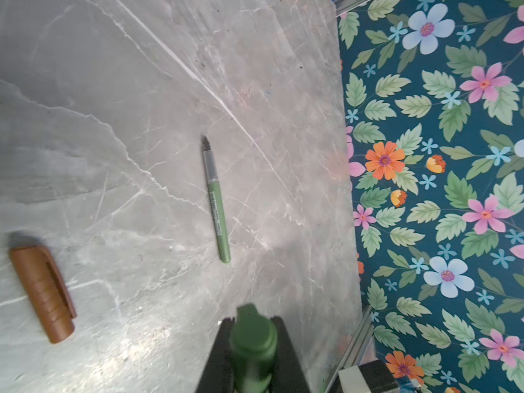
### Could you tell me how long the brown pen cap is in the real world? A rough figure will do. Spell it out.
fifty-six millimetres

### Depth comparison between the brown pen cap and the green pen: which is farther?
the green pen

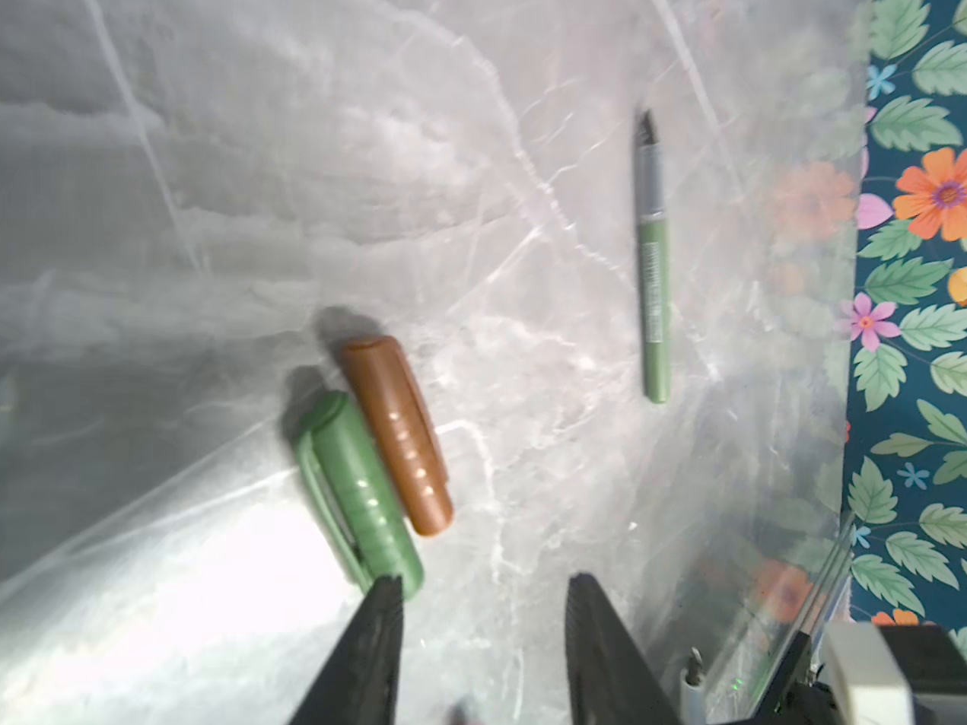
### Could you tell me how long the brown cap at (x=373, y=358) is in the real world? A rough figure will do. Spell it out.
fifty-six millimetres

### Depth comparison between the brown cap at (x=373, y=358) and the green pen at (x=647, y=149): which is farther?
the green pen

